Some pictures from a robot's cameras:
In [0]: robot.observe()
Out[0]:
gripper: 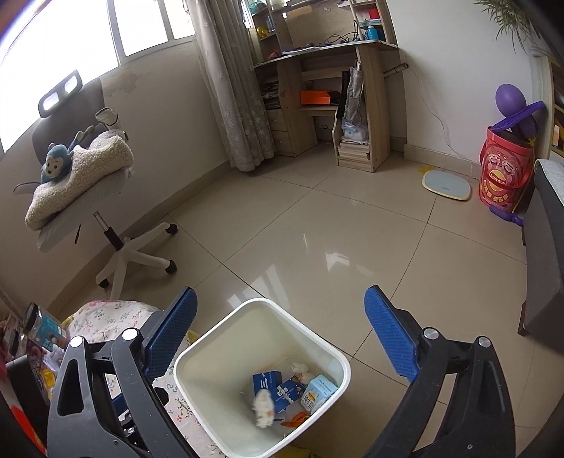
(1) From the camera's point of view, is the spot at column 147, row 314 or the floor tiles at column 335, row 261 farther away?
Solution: The floor tiles at column 335, row 261
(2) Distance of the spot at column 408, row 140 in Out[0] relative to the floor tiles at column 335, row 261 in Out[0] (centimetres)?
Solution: Approx. 92.3 centimeters
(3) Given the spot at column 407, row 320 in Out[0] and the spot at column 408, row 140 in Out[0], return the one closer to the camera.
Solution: The spot at column 407, row 320 in Out[0]
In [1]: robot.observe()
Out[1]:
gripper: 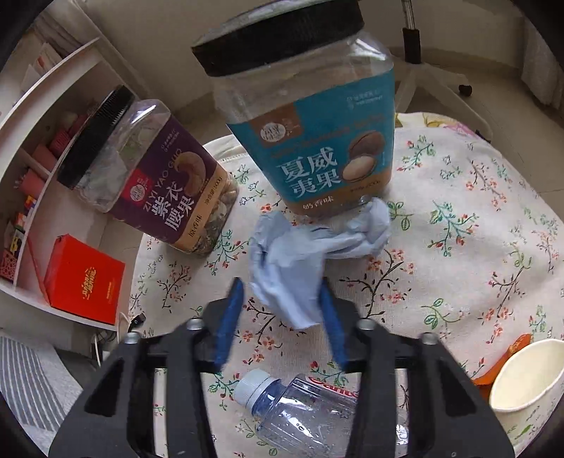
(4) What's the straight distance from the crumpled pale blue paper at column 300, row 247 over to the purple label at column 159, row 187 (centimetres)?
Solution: Approx. 11.6 centimeters
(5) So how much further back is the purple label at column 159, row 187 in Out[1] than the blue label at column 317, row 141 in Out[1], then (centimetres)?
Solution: Approx. 3.8 centimeters
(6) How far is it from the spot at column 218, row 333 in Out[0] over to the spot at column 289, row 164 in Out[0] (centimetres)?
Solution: Approx. 126.7 centimeters
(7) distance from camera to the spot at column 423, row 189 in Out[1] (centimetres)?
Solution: Approx. 15.5 centimeters
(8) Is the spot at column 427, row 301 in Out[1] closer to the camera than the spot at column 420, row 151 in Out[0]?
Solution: Yes
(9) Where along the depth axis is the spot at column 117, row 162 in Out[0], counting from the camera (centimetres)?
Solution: Approx. 52.4 centimeters
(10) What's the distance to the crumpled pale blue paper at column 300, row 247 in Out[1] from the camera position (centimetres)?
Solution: Approx. 10.8 centimeters
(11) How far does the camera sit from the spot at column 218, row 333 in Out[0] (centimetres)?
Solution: Approx. 33.4 centimeters
